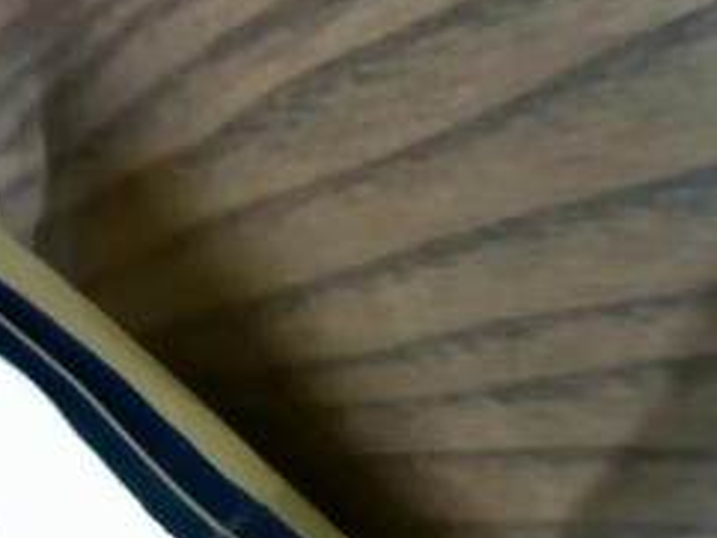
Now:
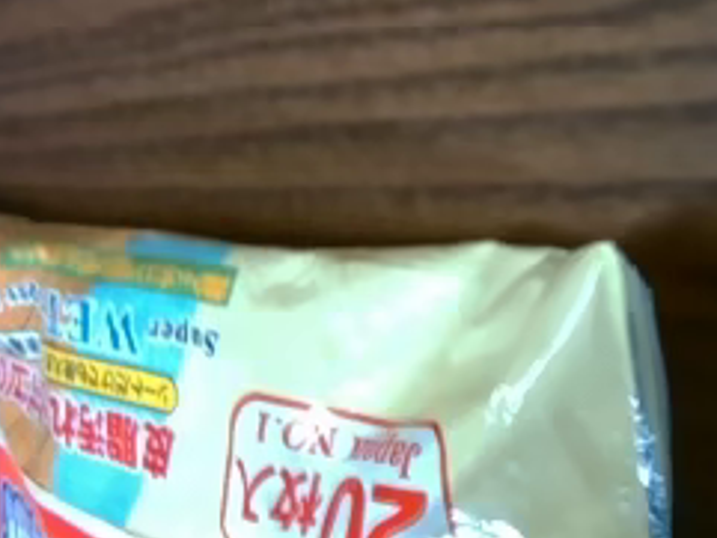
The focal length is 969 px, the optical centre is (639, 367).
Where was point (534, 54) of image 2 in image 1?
[0, 185]
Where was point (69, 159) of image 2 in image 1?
out of view
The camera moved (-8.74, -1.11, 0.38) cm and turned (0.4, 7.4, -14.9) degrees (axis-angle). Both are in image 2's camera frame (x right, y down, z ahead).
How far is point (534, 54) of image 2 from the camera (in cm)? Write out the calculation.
Match in image 1: (0, 185)
Lens distortion: too large to triangulate
Depth: about 12.5 cm
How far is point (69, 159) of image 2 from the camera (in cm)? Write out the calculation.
Match in image 1: out of view, so can't triangulate
Depth: about 18.5 cm
